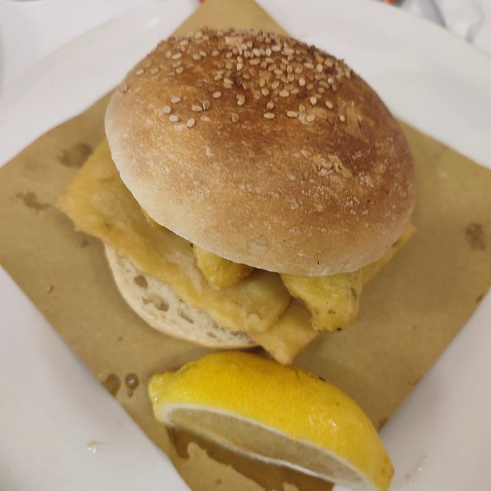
How wide is the sandwich @ (x=246, y=189) where the fingers would close on it?

10.6 centimetres

What's the z-distance of the sandwich @ (x=246, y=189) from the camera?

20.8 centimetres

